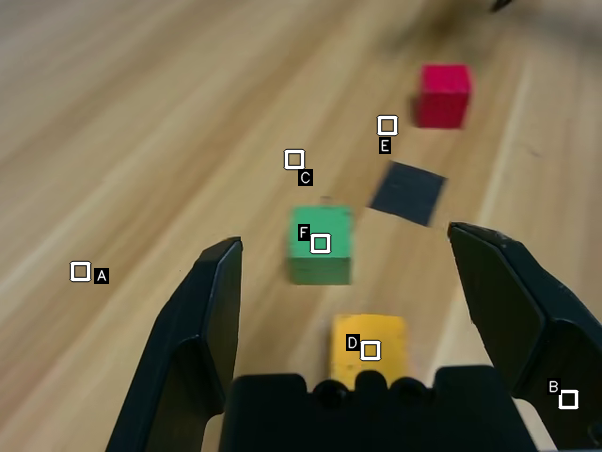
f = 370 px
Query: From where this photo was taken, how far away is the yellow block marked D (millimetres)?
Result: Approximately 196 mm.
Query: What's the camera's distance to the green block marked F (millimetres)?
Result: Looks like 236 mm.
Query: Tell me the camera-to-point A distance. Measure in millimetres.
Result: Somewhere near 276 mm.
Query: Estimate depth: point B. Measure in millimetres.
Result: Its depth is about 74 mm.
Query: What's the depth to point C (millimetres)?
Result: Roughly 325 mm.
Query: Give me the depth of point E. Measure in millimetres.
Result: Close to 341 mm.
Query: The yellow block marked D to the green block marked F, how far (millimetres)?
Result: 72 mm or so.
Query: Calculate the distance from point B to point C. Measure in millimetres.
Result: ~275 mm
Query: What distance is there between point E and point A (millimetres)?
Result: It comes to 284 mm.
